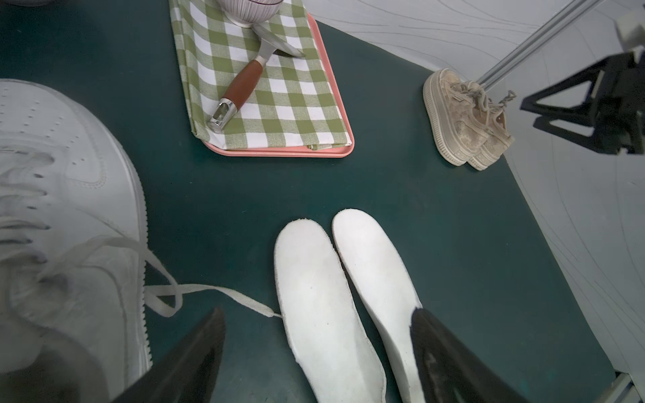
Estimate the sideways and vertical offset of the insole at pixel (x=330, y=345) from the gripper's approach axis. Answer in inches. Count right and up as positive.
0.4, -4.9
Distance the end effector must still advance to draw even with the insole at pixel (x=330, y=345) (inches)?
2.8
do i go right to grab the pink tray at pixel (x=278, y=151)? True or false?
false
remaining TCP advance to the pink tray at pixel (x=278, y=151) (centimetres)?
21.7
